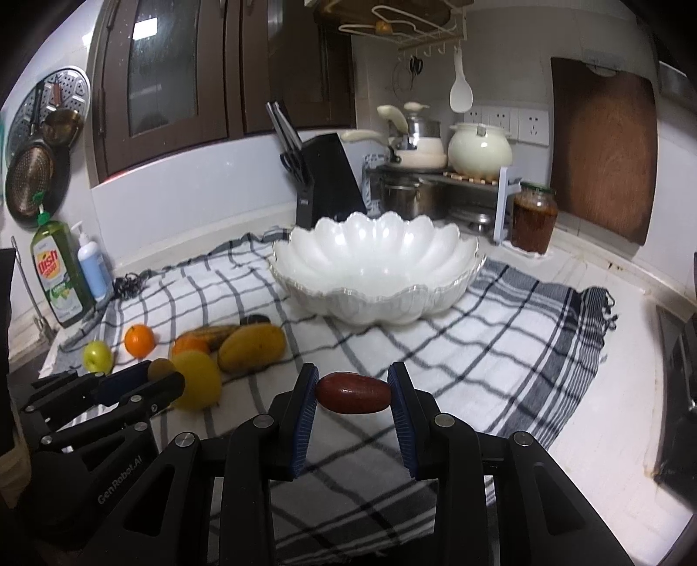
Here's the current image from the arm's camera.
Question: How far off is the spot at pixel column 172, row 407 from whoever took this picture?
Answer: Approximately 21.0 centimeters.

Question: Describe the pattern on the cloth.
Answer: dark checked lines on white

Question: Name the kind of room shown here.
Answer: a kitchen

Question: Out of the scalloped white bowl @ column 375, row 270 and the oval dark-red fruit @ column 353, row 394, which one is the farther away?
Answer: The scalloped white bowl sits farther back.

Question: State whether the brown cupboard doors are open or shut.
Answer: shut

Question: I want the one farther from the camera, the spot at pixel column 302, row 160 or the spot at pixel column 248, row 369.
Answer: That would be the spot at pixel column 302, row 160.

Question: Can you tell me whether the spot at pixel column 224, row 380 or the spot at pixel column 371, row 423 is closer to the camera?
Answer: The spot at pixel column 371, row 423 is in front.

